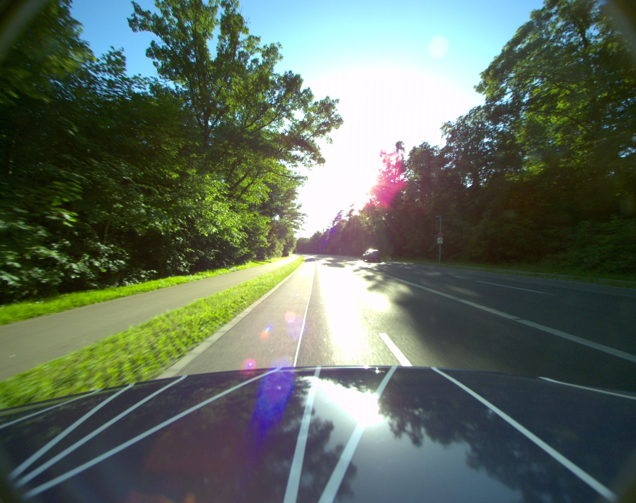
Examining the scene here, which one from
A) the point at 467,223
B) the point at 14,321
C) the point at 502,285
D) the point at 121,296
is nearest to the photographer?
the point at 14,321

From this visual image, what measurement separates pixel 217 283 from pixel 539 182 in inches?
1029

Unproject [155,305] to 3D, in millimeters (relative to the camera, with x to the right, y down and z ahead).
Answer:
(-5464, 1703, 7471)

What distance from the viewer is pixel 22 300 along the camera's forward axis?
21.0 feet

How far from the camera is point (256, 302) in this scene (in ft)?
25.3

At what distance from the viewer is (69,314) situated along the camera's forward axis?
6278 mm

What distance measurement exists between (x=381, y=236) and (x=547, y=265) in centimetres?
3426

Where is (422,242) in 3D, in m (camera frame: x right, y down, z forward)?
(15.04, -1.72, 32.39)

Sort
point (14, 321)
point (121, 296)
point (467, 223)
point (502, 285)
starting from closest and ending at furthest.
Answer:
point (14, 321) < point (121, 296) < point (502, 285) < point (467, 223)

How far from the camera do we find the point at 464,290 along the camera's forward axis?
860 centimetres

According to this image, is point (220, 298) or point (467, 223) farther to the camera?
point (467, 223)

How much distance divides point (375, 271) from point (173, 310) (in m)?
13.6

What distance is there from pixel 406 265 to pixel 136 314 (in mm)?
20705

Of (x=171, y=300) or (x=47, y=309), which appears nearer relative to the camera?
(x=47, y=309)

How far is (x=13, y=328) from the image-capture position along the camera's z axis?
515 cm

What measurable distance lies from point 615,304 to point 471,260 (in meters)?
20.1

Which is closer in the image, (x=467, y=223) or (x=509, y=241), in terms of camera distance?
(x=509, y=241)

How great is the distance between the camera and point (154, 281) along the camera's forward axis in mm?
11880

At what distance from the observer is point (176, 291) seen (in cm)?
1002

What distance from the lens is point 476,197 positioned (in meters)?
22.7

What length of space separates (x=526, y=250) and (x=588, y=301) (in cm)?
1661

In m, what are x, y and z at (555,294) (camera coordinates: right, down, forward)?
(7.76, 1.33, 7.32)

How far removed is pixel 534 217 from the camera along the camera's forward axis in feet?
71.8
